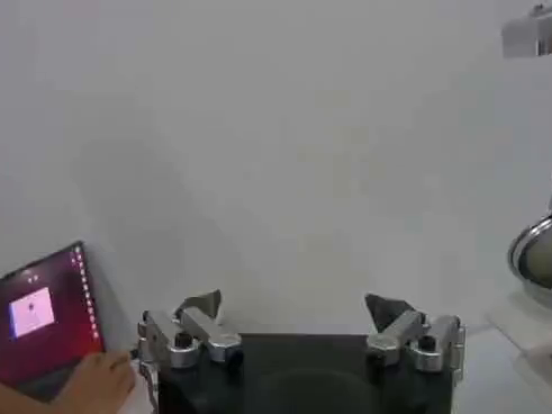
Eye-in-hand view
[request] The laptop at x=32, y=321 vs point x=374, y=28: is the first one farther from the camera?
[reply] yes
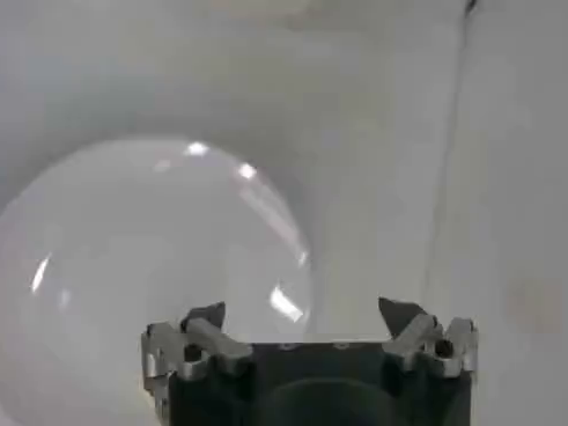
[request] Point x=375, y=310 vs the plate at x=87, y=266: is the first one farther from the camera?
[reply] yes
